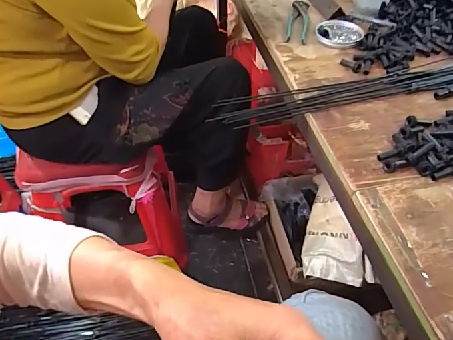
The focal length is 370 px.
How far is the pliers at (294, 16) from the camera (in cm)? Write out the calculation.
Edges: (295, 0), (288, 42)
Real size across the line of sight ≈ 8.6 cm
Size in pixels = √((295 - 288)² + (42 - 0)²) = 43 px
Depth = focal length · real size / size in pixels = 370 · 8.6 / 43 = 74.0 cm
